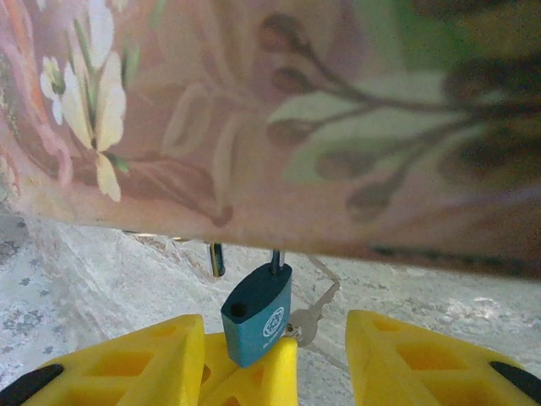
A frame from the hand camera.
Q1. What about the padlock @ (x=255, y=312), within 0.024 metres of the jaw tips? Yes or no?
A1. yes

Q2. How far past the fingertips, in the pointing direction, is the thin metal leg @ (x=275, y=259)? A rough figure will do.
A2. Roughly 1 centimetre.

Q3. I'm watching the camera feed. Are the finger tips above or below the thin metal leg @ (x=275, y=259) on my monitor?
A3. In the image, the finger tips are below the thin metal leg @ (x=275, y=259).

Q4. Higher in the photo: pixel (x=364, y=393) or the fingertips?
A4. The fingertips are higher in the photo.

